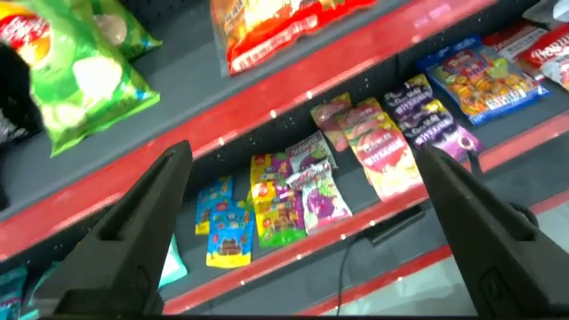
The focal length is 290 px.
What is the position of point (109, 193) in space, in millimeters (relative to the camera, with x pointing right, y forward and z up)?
(-210, 350, -32)

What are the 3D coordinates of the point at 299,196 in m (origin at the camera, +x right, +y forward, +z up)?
(0.033, 0.679, -0.070)

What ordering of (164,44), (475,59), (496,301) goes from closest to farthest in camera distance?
(496,301) → (164,44) → (475,59)

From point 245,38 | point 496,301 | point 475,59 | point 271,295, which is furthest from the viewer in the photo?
point 271,295

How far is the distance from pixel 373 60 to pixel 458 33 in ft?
1.908

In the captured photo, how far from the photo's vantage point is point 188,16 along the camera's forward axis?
0.482 metres

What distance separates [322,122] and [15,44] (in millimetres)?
601

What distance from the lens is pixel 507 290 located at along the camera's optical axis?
7.7cm

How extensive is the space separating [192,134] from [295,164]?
430 millimetres

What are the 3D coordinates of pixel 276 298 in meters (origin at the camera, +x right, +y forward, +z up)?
(-0.026, 0.961, -0.431)

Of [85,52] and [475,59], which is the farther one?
[475,59]

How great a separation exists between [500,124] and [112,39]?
74.4 centimetres

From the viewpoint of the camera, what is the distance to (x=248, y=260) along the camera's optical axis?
2.142ft

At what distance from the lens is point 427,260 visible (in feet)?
2.976

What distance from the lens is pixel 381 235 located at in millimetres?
928

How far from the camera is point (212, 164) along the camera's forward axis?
2.591ft

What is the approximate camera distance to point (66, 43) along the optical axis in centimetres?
33.6

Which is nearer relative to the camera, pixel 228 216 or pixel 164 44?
pixel 164 44

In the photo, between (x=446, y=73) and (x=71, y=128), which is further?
(x=446, y=73)

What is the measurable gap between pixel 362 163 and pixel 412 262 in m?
0.452

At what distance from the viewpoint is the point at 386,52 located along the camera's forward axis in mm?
311

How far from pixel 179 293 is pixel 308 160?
442 millimetres

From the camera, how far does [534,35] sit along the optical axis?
26.89 inches
